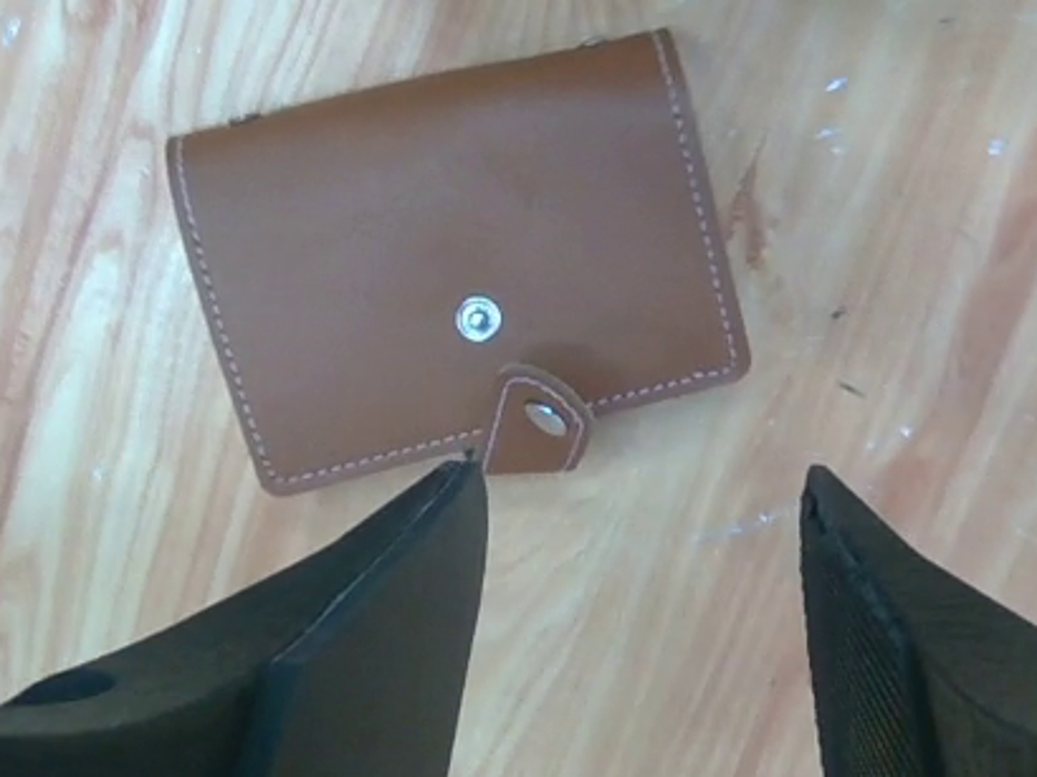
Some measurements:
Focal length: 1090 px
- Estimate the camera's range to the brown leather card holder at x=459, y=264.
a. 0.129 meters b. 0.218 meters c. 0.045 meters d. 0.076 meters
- b
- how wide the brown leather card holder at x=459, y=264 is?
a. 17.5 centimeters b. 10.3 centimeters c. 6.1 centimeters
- b
